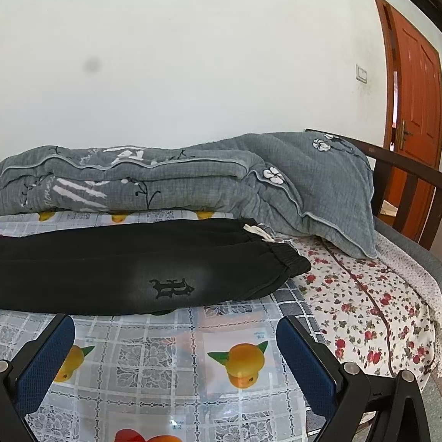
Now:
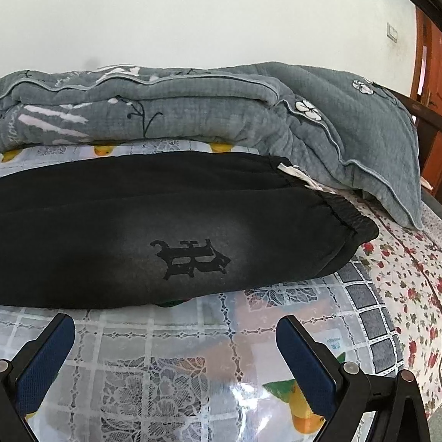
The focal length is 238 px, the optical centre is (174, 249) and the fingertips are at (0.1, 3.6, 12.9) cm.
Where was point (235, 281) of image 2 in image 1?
[195, 299]
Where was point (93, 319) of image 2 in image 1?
[115, 320]
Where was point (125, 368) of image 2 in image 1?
[132, 343]
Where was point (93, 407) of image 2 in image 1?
[113, 362]
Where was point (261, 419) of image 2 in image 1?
[208, 374]
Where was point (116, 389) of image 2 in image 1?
[127, 352]
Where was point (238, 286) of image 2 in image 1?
[197, 303]
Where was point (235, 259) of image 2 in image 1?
[197, 288]
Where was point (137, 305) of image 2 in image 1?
[141, 314]
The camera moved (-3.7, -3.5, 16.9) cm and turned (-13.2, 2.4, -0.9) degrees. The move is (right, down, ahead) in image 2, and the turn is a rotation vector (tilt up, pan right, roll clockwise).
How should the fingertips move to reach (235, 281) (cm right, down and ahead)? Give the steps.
Same point in image 1: (195, 299)
Lens distortion: small
Without the rotation = (195, 299) rotated by (13.2, -2.4, 0.9) degrees = (184, 244)
Disparity in x = 184 - 235 = -51 px
Pixels from centre = 184 - 174 = 10 px
Depth = (focal length × move right - pixels from centre × move ahead) / disparity = (238 × (-3.7) - 10 × 16.9) / (-51) = (-880.6 - 169) / (-51) = -1049.6 / (-51) = 20.6 cm
Right of the camera = (x - centre x) × depth / focal length = (235 - 174) × 20.6 / 238 = 5.3 cm
Down from the camera = (y - centre y) × depth / focal length = (281 - 249) × 20.6 / 238 = 2.8 cm
Offset = (right, down, depth) - fingertips = (5.3, 2.8, 20.6) - (0.1, 3.6, 12.9) = (5.2, -0.8, 7.7) cm
Between the fingers? no
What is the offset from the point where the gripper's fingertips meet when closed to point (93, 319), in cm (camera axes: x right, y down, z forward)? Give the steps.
Same point in image 1: (115, 320)
Lens distortion: small
Without the rotation = (115, 320) rotated by (13.2, -2.4, 0.9) degrees = (106, 263)
Disparity in y = 263 - 319 = -56 px
Pixels from centre = 263 - 249 = 14 px
Depth = (focal length × move down - pixels from centre × move ahead) / disparity = (238 × (-3.5) - 14 × 16.9) / (-56) = (-833 - 236.6) / (-56) = -1069.6 / (-56) = 19.1 cm
Right of the camera ≈ -7.0 cm
Down from the camera ≈ 6.0 cm
Offset = (right, down, depth) - fingertips = (-7.0, 6.0, 19.1) - (0.1, 3.6, 12.9) = (-7.1, 2.4, 6.2) cm
Between the fingers? no
